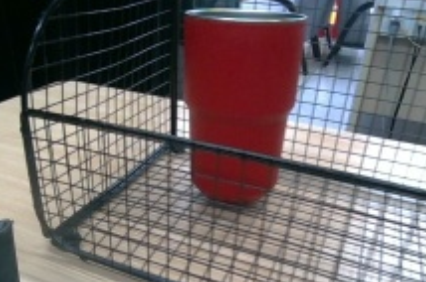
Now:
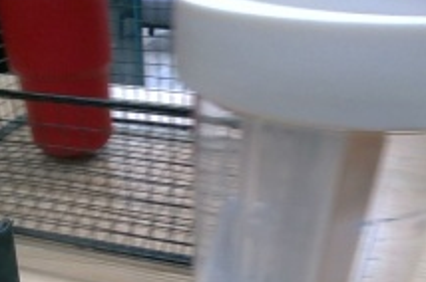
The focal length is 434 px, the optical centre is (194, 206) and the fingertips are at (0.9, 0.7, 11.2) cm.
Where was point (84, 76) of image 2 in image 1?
[262, 124]
